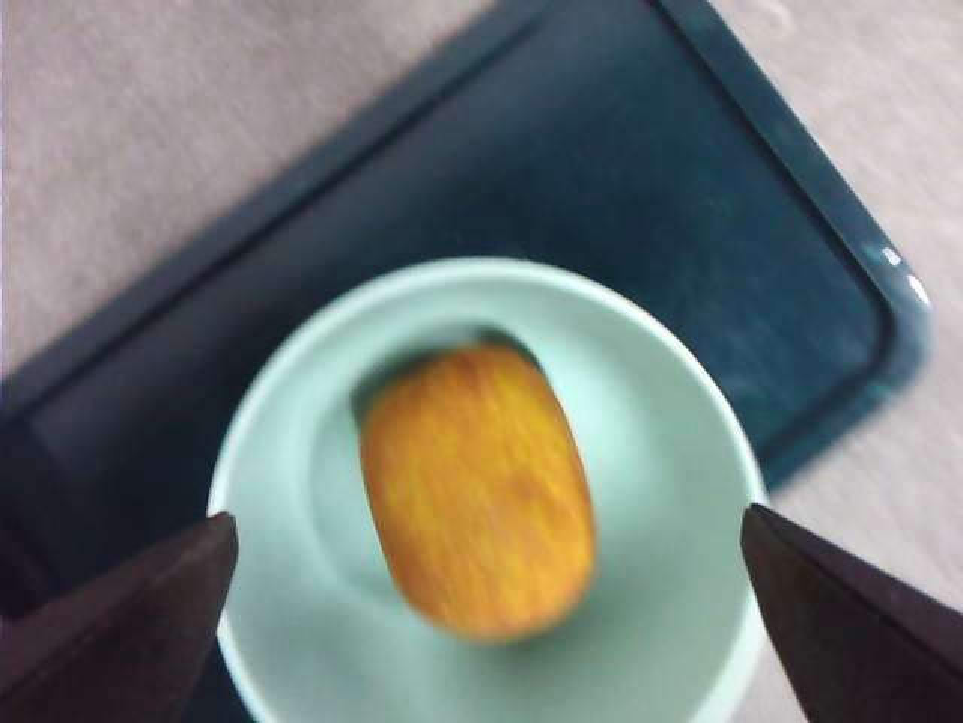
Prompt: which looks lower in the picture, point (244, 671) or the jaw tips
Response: point (244, 671)

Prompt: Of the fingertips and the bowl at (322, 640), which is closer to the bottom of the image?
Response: the bowl at (322, 640)

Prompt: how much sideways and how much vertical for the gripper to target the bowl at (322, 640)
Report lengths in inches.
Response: 1.8 in to the left, 2.3 in down

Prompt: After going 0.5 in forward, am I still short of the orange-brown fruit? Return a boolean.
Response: true

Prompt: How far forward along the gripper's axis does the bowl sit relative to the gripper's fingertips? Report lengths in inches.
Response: approximately 1.4 in

